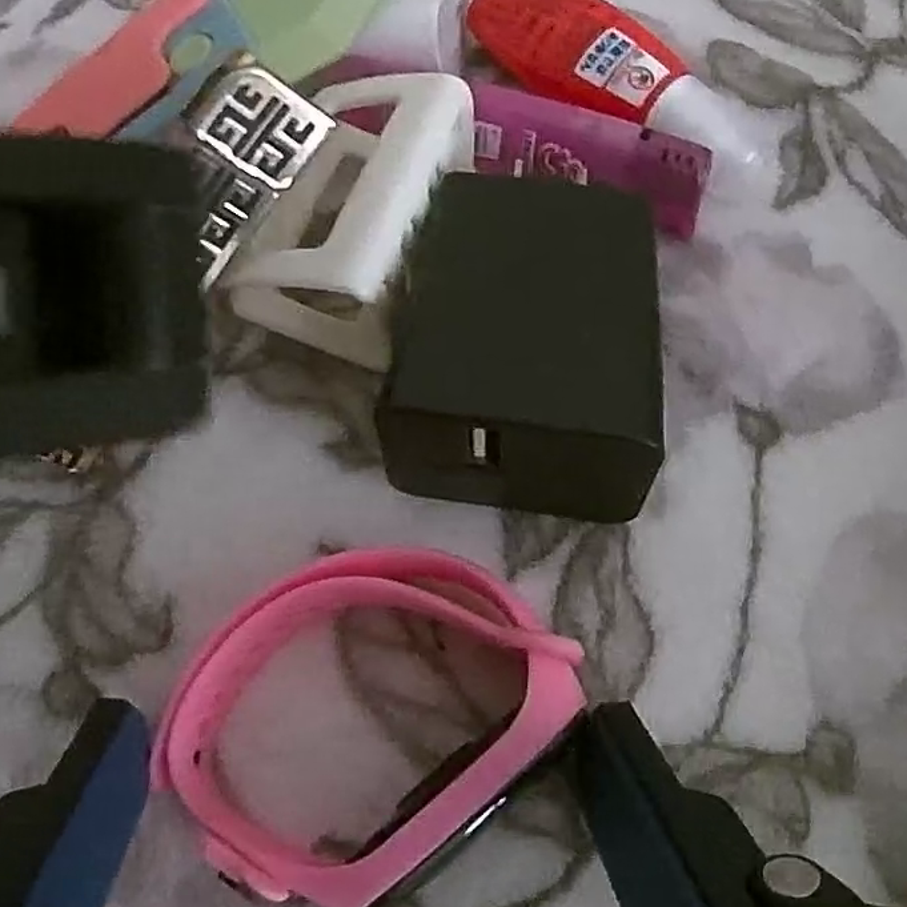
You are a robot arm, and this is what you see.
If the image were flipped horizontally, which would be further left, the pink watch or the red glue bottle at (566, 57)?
the red glue bottle
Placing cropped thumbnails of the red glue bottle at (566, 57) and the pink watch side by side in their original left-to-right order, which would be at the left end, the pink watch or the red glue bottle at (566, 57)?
the pink watch
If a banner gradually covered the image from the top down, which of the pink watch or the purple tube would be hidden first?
the purple tube
